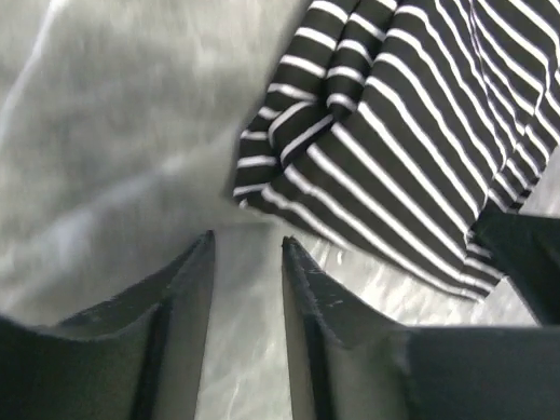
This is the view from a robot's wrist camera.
Seen from the camera, point column 39, row 260 lies at a depth of 119 mm.
As for point column 159, row 5 and point column 397, row 107, the farther away is point column 397, row 107.
Point column 39, row 159 sits 111 mm from the camera.
The Euclidean distance from point column 182, row 175 to point column 397, row 107 measures 78 mm.
Between point column 514, row 147 and point column 96, row 27, the one that comes first in depth is point column 96, row 27.
In this image, the depth of point column 182, row 175 is roughly 139 mm.
